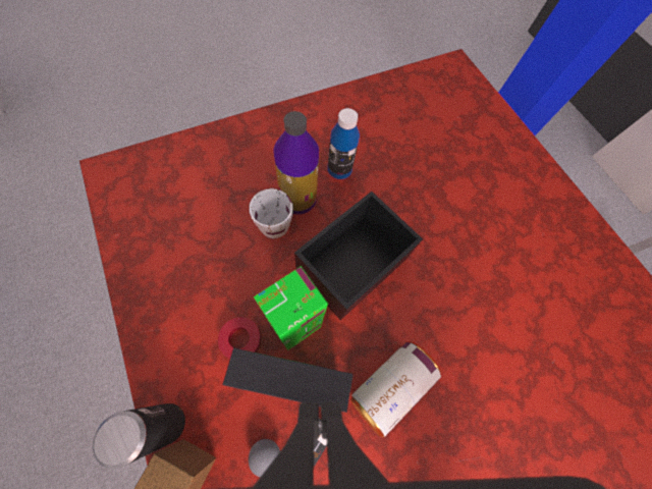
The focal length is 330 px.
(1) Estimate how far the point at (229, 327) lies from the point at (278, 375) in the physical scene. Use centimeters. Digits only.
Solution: 19.4
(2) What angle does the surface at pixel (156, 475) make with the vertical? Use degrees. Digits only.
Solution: 90
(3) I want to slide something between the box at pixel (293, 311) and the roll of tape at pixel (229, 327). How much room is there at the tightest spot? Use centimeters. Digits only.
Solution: 1.9
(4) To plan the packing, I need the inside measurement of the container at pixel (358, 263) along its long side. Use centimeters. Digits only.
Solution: 14.9
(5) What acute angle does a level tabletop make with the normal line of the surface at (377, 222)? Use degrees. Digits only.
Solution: 0
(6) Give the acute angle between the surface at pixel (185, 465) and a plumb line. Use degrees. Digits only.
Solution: 0
